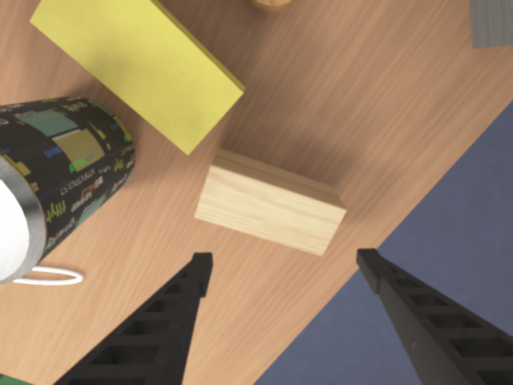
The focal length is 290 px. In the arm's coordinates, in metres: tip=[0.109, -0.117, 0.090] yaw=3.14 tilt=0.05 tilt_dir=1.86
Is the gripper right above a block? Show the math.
Block: at (269, 203)
Going straight down, the gripper lands at: (273, 195)
Gap right in the picture ≈ -0.002 m
Gap up in the picture ≈ -0.005 m
Picture right, in the arm's axes = (cos(yaw), sin(yaw)) = (cos(3.14), sin(3.14)) = (-1.000, 0.002)
Picture up, in the arm's axes = (-sin(yaw), cos(yaw)) = (-0.002, -1.000)
Move = gap right * picture right + gap up * picture up = -0.002 * (-1.000, 0.002) + (-0.005) * (-0.002, -1.000) = (0.002, 0.005) m
New position = tip + move = (0.109, -0.117) + (0.002, 0.005) = (0.111, -0.112) m
Length of the move = sqrt(0.002^2 + 0.005^2) = 0.005 m
Lined up (within 0.02 m)? 0.005 < 0.02, so yes
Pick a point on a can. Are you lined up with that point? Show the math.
Can: at (55, 174)
Going straight down, the gripper lands at: (273, 195)
Gap right in the picture ≈ -0.099 m
Gap up in the picture ≈ 0.035 m
Picture right, in the arm's axes = (cos(yaw), sin(yaw)) = (cos(3.14), sin(3.14)) = (-1.000, 0.002)
Picture up, in the arm's axes = (-sin(yaw), cos(yaw)) = (-0.002, -1.000)
Move = gap right * picture right + gap up * picture up = -0.099 * (-1.000, 0.002) + 0.035 * (-0.002, -1.000) = (0.099, -0.035) m
New position = tip + move = (0.109, -0.117) + (0.099, -0.035) = (0.208, -0.152) m
Length of the move = sqrt(0.099^2 + (-0.035)^2) = 0.105 m
Lined up (within 0.02 m)? 0.105 >= 0.02, so no
